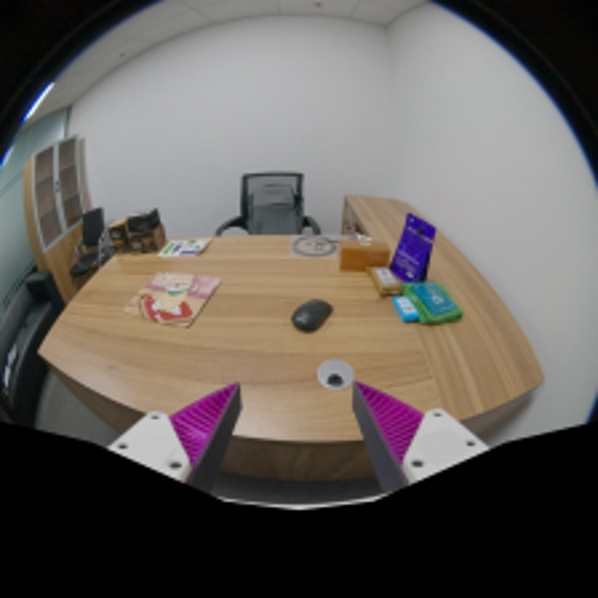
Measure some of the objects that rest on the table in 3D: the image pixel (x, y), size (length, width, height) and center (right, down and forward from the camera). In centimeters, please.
1. black computer mouse: [308, 316]; [9.5, 6.0, 3.1]; [2.9, 3.6, 52.5] cm

